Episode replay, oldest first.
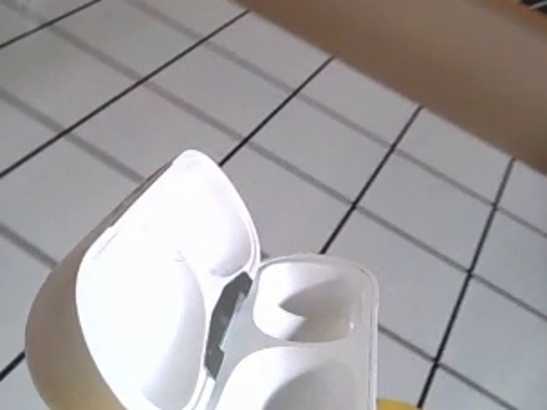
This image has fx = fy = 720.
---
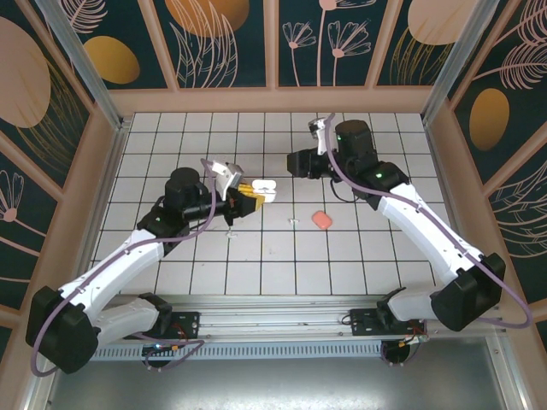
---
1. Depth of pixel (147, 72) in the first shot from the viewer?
By my estimate, pixel (147, 72) in the first shot is 59.3 cm from the camera.
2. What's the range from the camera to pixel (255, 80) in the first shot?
Measured from the camera, pixel (255, 80) in the first shot is 63.8 cm away.
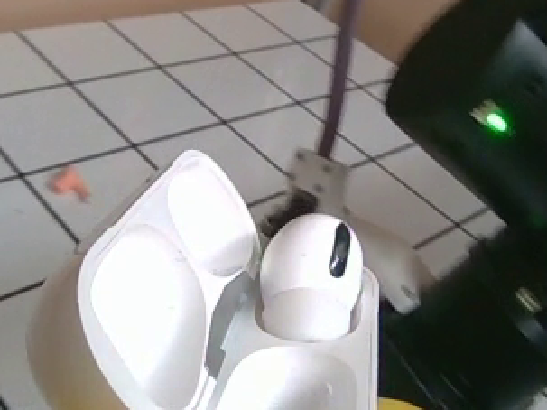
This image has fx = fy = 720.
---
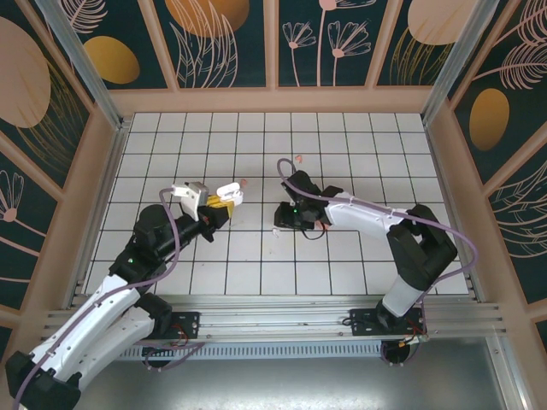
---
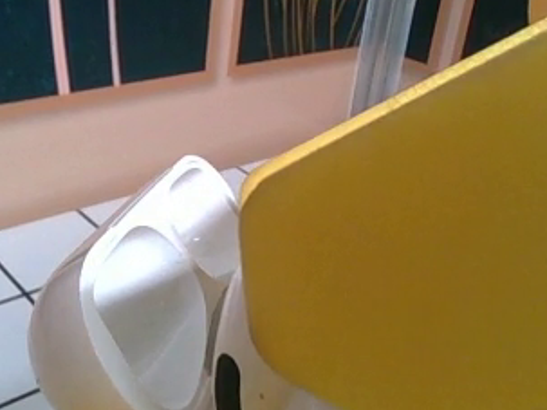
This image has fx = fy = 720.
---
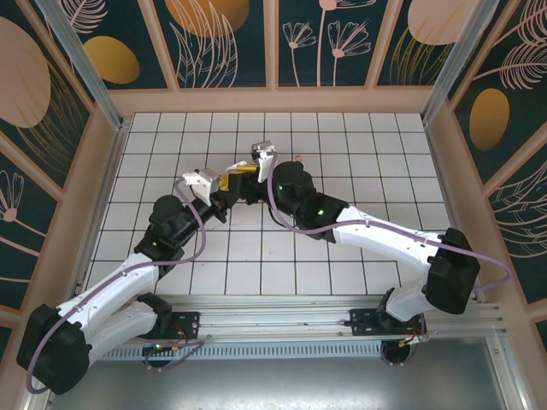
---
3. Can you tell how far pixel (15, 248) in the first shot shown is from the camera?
From where the picture was taken, pixel (15, 248) in the first shot shown is about 42.2 cm away.
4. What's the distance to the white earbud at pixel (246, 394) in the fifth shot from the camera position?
The white earbud at pixel (246, 394) in the fifth shot appears at a camera distance of 7.2 cm.
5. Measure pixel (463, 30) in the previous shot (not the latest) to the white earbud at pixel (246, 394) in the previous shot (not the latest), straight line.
The distance of pixel (463, 30) in the previous shot (not the latest) from the white earbud at pixel (246, 394) in the previous shot (not the latest) is about 83.4 cm.
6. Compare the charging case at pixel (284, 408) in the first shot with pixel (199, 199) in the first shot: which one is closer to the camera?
Of the charging case at pixel (284, 408) in the first shot and pixel (199, 199) in the first shot, nearest the camera position is the charging case at pixel (284, 408) in the first shot.
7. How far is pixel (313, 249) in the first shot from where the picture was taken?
Pixel (313, 249) in the first shot sits 50.4 cm from the camera.
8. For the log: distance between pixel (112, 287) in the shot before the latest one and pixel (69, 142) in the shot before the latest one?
distance from pixel (112, 287) in the shot before the latest one to pixel (69, 142) in the shot before the latest one is roughly 60.8 cm
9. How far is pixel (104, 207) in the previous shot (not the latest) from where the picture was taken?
Looking through the camera, pixel (104, 207) in the previous shot (not the latest) is about 68.4 cm away.
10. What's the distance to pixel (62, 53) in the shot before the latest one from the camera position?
The camera sees pixel (62, 53) in the shot before the latest one at a depth of 61.2 cm.
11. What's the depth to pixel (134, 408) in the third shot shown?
Relative to the camera, pixel (134, 408) in the third shot shown sits at a depth of 7.0 cm.
